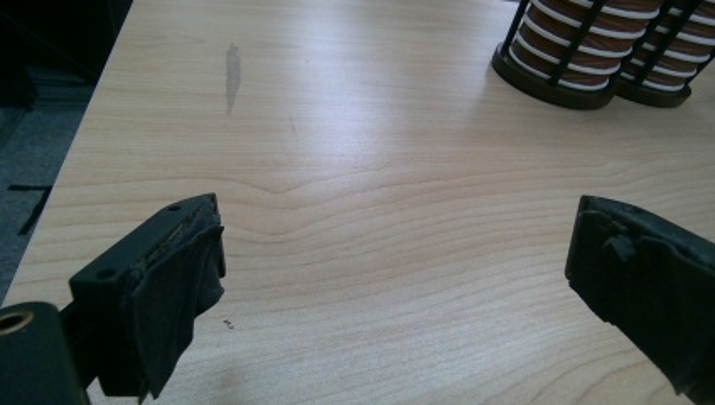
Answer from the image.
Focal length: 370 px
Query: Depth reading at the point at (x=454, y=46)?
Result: Roughly 35.0 centimeters from the viewpoint.
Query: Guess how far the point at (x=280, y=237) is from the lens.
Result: Its depth is about 15.7 centimeters.
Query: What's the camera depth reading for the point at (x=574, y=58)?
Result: About 27.7 centimeters from the camera.
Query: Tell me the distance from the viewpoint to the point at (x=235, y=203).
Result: Close to 16.6 centimeters.
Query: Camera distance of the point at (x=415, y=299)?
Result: Maybe 14.7 centimeters.
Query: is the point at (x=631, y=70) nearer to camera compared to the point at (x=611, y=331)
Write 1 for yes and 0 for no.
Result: 0
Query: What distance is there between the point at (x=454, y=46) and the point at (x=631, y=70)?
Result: Around 15.8 centimeters, point to point.
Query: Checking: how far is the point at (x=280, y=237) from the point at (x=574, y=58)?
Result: I'd say 26.3 centimeters.
